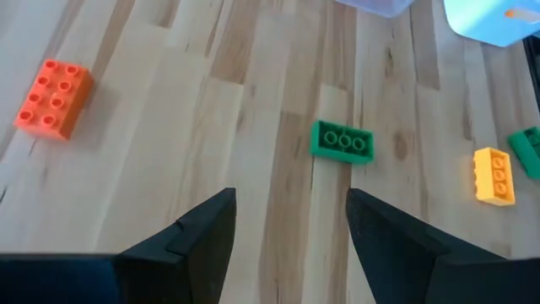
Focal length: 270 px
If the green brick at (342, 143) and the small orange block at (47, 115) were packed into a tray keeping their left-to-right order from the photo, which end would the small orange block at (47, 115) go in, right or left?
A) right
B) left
B) left
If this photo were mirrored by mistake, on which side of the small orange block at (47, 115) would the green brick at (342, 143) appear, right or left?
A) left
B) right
A) left
